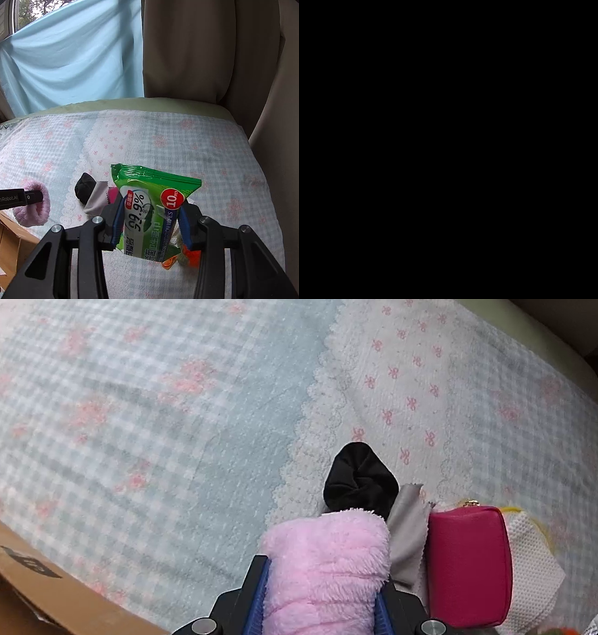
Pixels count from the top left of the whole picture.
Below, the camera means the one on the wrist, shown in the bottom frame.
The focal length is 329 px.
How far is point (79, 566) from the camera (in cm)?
21.7
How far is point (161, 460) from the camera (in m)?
0.258
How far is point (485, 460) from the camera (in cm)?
31.9
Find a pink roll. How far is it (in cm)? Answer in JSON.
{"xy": [323, 610], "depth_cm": 9.5}
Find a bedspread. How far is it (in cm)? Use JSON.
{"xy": [134, 382], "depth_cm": 27.1}
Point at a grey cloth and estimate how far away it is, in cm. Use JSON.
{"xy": [407, 525], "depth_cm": 25.3}
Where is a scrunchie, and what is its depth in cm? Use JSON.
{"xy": [362, 483], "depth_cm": 25.2}
